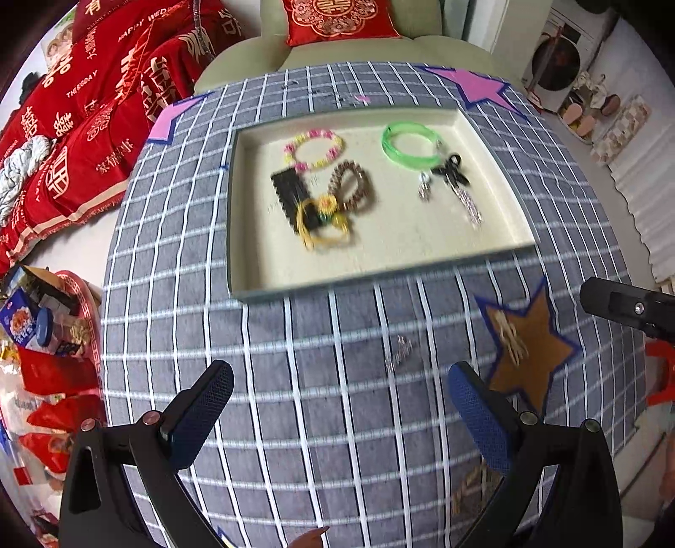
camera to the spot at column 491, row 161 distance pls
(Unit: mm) Approximately 242 mm.
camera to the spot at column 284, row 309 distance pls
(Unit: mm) Approximately 221 mm.
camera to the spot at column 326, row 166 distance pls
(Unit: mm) Approximately 263 mm.
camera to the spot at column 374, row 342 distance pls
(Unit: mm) Approximately 211 mm.
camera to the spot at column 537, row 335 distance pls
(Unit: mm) Approximately 207 mm.
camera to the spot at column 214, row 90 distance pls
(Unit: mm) Approximately 349 mm.
